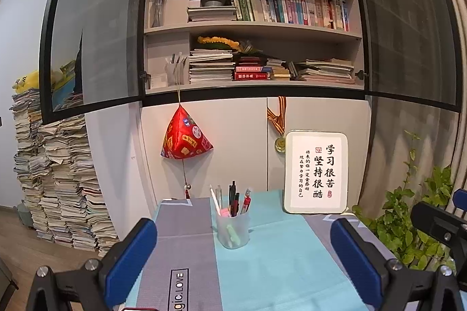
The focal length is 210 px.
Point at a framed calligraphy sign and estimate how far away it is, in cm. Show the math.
Location: (316, 173)
Endpoints: (314, 214), (319, 131)
Span in pixels = √((319 − 314)² + (214 − 131)²) = 83 px
Actual span ≈ 24.2 cm
Depth = focal length × actual span / span in pixels = 210 × 24.2 / 83 = 61.2 cm
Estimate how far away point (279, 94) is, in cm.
82.0
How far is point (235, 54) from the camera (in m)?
0.856
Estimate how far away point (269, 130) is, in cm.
84.7
